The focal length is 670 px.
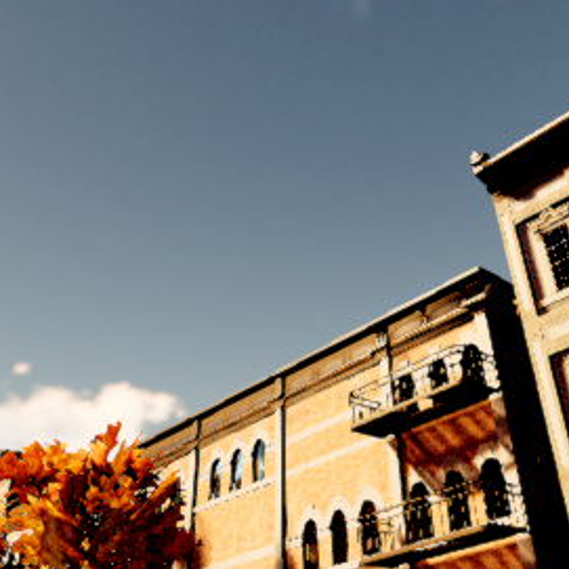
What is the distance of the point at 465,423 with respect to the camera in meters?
14.8

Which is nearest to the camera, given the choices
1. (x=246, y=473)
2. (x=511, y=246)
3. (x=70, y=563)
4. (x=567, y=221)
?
(x=567, y=221)

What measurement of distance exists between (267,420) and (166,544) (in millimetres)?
4268

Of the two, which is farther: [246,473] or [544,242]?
[246,473]

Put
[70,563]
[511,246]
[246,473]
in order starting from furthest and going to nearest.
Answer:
[246,473]
[70,563]
[511,246]

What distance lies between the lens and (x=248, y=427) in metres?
20.9

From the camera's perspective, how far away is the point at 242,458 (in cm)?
2059

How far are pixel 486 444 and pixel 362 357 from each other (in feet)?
14.3

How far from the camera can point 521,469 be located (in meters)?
13.4

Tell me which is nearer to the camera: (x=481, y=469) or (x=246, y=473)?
(x=481, y=469)

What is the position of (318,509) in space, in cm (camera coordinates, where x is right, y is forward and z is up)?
(99, 1757, -535)

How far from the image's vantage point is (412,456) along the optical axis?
15694 millimetres

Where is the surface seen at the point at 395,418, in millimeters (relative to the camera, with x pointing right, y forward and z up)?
(2550, 15245, -2884)

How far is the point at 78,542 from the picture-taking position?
53.7ft

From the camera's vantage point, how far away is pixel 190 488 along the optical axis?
2191 cm

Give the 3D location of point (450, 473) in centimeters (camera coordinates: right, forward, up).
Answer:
(365, 1482, -398)

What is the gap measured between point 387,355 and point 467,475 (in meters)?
3.65

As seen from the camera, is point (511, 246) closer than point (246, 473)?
Yes

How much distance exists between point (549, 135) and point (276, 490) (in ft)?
37.7

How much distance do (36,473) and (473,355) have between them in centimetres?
1069

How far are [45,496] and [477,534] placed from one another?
30.5 feet

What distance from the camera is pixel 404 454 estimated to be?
15.9 metres

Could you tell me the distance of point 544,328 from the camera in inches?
497
